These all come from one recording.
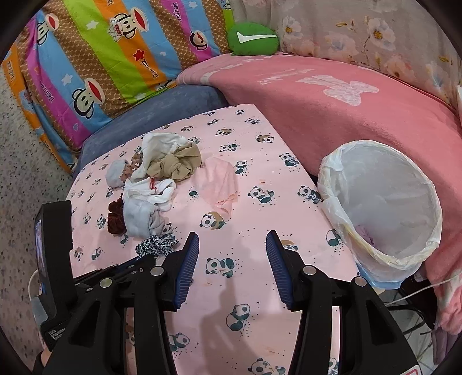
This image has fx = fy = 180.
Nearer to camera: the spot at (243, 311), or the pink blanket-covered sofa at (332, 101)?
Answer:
spot at (243, 311)
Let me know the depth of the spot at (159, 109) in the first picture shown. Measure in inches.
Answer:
26.7
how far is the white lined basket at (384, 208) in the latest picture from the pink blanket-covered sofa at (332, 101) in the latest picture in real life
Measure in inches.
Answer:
11.0
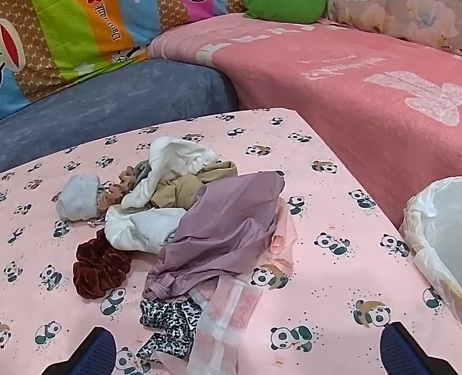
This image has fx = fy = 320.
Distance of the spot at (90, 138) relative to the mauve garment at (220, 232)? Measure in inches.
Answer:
21.1
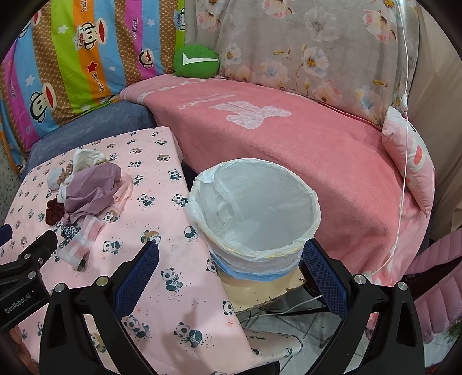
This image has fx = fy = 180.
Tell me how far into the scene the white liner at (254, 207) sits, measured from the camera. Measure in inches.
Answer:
19.3
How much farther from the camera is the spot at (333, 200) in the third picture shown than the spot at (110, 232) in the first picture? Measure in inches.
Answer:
4.1
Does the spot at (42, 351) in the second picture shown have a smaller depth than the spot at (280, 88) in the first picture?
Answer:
Yes
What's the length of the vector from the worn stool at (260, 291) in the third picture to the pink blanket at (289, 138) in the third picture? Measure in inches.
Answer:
16.6
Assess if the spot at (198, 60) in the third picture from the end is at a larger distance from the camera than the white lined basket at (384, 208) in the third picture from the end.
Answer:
Yes
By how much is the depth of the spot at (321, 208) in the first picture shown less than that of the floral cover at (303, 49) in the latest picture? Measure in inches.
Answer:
17.3
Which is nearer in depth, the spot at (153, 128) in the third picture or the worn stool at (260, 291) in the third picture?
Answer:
worn stool at (260, 291) in the third picture
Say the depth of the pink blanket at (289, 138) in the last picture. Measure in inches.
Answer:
17.9
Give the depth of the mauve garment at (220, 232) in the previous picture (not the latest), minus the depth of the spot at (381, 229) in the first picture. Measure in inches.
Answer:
-2.1
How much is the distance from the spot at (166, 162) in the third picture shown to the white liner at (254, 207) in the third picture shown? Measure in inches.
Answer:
10.3
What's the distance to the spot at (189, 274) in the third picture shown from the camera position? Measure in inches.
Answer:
8.8
